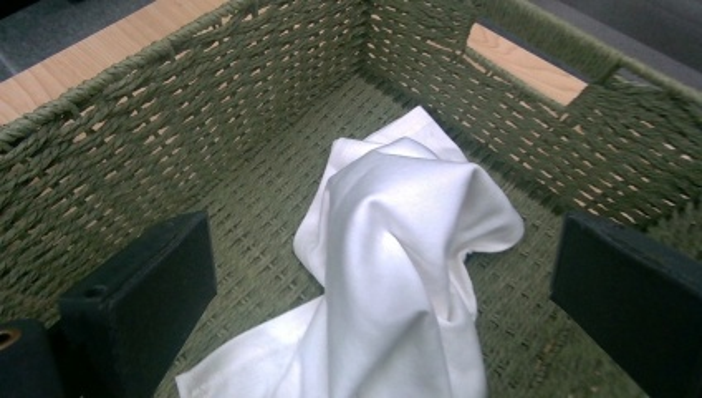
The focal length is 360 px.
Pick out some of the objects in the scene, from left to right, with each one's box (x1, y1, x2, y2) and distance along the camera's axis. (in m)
green woven basket: [0, 0, 702, 396], 0.240 m
white cloth: [177, 108, 523, 398], 0.171 m

